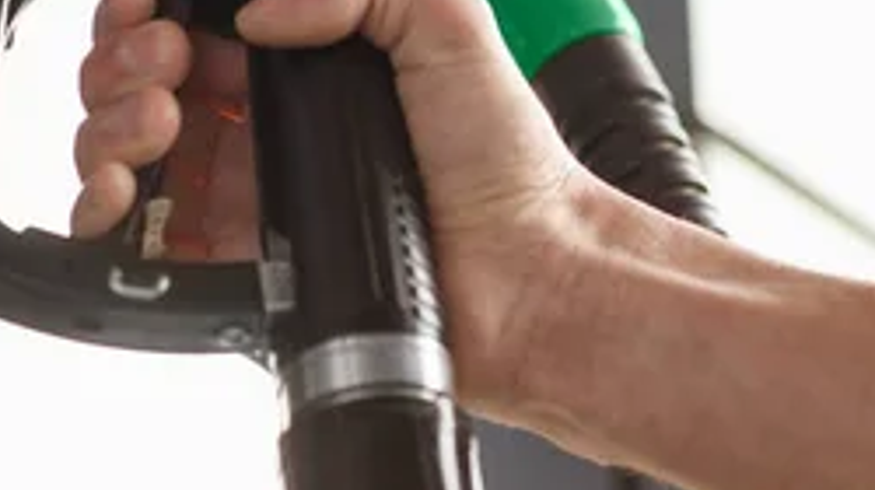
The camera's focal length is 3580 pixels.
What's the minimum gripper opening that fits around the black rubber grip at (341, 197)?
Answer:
48 mm
